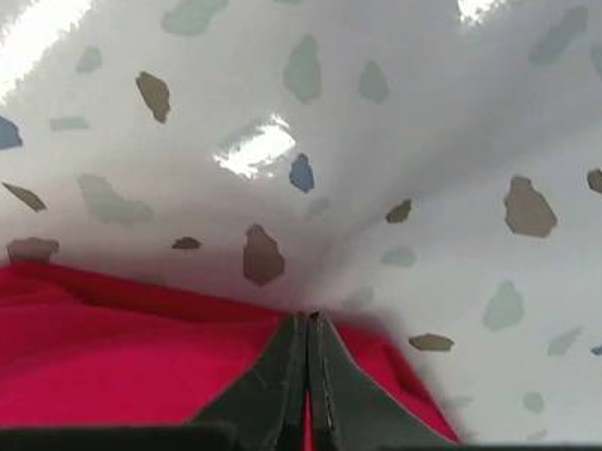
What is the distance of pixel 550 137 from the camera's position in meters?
0.139

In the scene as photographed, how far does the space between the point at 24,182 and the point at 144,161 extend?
0.121 feet

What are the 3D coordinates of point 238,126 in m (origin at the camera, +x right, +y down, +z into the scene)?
(-0.015, -0.024, 0.148)

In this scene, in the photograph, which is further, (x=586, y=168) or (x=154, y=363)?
(x=154, y=363)

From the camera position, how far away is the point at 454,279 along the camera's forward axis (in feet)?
0.553

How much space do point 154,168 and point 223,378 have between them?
0.065m

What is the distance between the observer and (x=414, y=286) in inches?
6.76

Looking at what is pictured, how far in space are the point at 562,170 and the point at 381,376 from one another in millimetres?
82

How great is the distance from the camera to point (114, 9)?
13.4 centimetres

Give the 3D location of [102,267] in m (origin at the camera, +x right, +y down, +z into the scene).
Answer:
(-0.061, 0.013, 0.182)

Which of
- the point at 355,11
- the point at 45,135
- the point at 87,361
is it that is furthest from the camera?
the point at 87,361

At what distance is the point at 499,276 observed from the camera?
0.544 ft

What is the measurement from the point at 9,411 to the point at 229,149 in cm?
11.5

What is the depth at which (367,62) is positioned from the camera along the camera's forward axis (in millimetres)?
134

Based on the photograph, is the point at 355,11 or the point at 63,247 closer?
the point at 355,11

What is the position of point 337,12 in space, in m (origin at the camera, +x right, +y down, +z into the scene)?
(0.008, -0.045, 0.128)

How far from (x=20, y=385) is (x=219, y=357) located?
0.217 ft

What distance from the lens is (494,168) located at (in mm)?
146

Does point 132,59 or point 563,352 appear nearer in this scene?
point 132,59

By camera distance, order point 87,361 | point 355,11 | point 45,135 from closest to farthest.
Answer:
point 355,11 → point 45,135 → point 87,361

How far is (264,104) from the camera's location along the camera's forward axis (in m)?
0.143

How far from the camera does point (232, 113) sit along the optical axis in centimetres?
14.6
